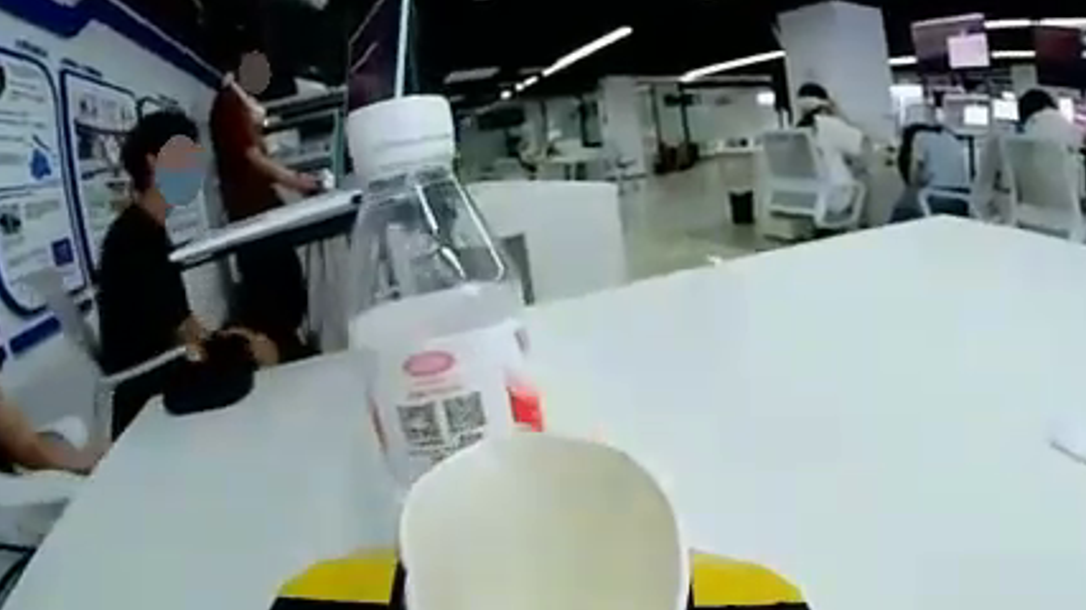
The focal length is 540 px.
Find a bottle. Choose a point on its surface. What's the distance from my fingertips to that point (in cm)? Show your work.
Where the fingertips would meet: at (580, 538), depth: about 12.8 cm
Bottle: at (436, 291), depth: about 14.6 cm
Ahead = object depth - fingertip depth = 14.6 - 12.8 = 1.8 cm
Right of the fingertips: about -3.9 cm
Down from the fingertips: about -6.3 cm
Distance = sqrt(ahead^2 + right^2 + down^2) = sqrt(1.8^2 + (-3.9)^2 + (-6.3)^2) = 7.6 cm
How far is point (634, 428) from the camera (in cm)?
29.8
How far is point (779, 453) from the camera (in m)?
0.246
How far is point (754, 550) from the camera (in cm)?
18.8
